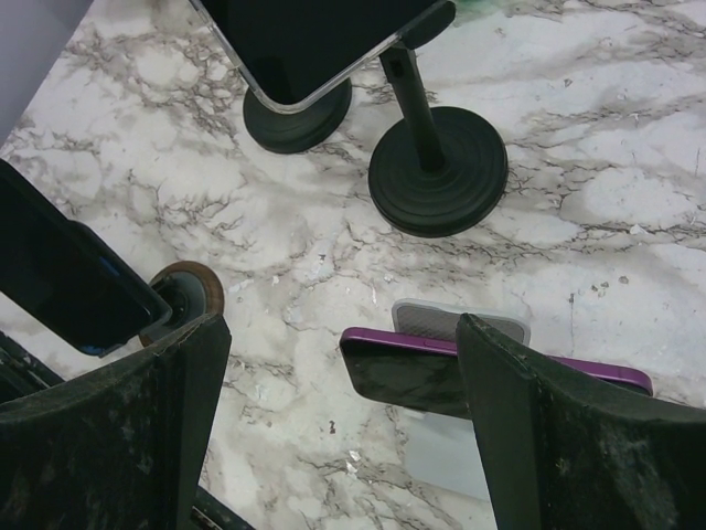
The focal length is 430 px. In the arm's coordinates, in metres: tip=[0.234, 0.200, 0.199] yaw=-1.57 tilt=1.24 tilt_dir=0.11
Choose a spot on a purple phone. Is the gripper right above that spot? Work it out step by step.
Purple phone: at (403, 370)
Spot straight below the gripper: (394, 358)
Offset right in the image ≈ 0.001 m
Offset up in the image ≈ -0.005 m
Image right, in the arm's axes = (cos(yaw), sin(yaw)) = (cos(-1.57), sin(-1.57)) = (0.001, -1.000)
Image up, in the arm's axes = (-sin(yaw), cos(yaw)) = (1.000, 0.001)
Move = offset right × image right + offset up × image up = 0.001 × (0.001, -1.000) + (-0.005) × (1.000, 0.001) = (-0.005, -0.001) m
Goal = tip + move = (0.234, 0.200) + (-0.005, -0.001) = (0.229, 0.199) m
Length of the move = √((-0.005)² + (-0.001)²) = 0.005 m
Lined up (within 0.02 m)? 0.005 < 0.02, so yes
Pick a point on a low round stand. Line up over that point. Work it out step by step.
Low round stand: at (280, 133)
Spot straight below the gripper: (394, 358)
Offset right in the image ≈ -0.118 m
Offset up in the image ≈ 0.226 m
Image right, in the arm's axes = (cos(yaw), sin(yaw)) = (cos(-1.57), sin(-1.57)) = (0.001, -1.000)
Image up, in the arm's axes = (-sin(yaw), cos(yaw)) = (1.000, 0.001)
Move = offset right × image right + offset up × image up = -0.118 × (0.001, -1.000) + 0.226 × (1.000, 0.001) = (0.226, 0.118) m
Goal = tip + move = (0.234, 0.200) + (0.226, 0.118) = (0.460, 0.318) m
Length of the move = √(0.226² + 0.118²) = 0.255 m
Already lined up (within 0.02 m)? 0.255 ≥ 0.02, so no
